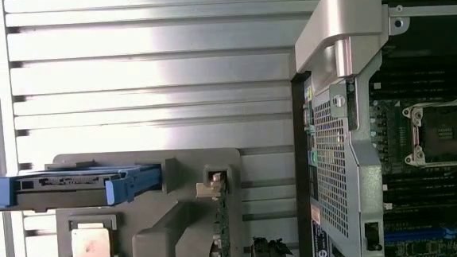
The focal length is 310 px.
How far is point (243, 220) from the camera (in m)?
0.38
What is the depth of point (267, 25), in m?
0.37
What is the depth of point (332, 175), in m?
0.28
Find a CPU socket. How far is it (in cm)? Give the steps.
Position in the image: (446, 127)
Edges: (442, 103), (445, 165)
Size in the image = sqrt((445 - 442)^2 + (165 - 103)^2) = 62 px
True size: about 7.4 cm
Depth = focal length * true size / size in the image = 310 * 7.4 / 62 = 37.0 cm
